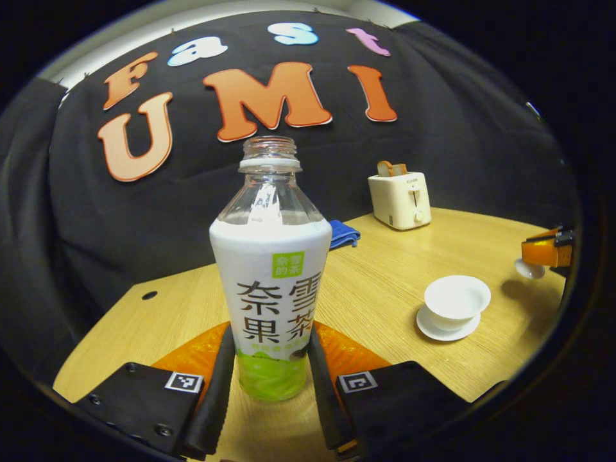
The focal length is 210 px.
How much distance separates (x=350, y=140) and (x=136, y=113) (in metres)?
0.752

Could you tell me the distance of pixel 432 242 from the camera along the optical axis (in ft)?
1.412

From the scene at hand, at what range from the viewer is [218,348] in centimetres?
9.0

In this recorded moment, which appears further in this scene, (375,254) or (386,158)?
(386,158)

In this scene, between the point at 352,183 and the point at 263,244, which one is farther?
the point at 352,183

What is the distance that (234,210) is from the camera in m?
0.084

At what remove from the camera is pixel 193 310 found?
32.2 centimetres

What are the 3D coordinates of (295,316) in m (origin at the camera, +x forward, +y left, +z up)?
(0.090, 0.005, -0.046)

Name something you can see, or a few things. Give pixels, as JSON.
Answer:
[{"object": "teacup", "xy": [457, 298]}, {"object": "uncapped clear plastic water bottle", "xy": [269, 269]}]

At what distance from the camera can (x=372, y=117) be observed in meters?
0.649

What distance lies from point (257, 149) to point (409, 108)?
0.958m

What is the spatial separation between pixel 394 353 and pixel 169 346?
1.026 feet

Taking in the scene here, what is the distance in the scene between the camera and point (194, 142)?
19.35 inches

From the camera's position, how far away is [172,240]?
0.542 meters

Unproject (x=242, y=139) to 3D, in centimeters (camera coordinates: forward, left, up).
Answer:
(53.9, 18.3, 31.6)

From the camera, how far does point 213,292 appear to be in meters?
0.387

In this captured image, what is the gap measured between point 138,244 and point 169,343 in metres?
0.461

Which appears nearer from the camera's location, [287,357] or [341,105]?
[287,357]
